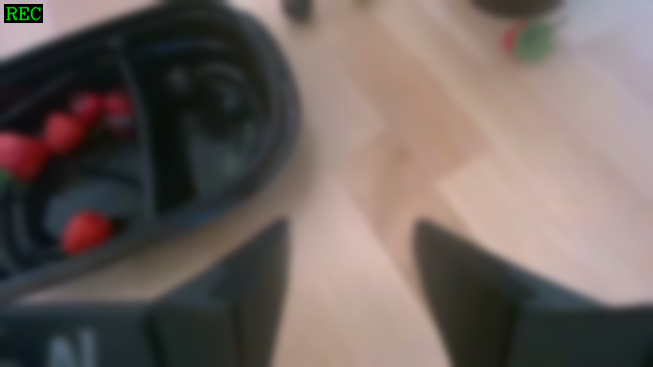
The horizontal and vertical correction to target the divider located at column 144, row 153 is 11.7 cm left and 0.5 cm up.
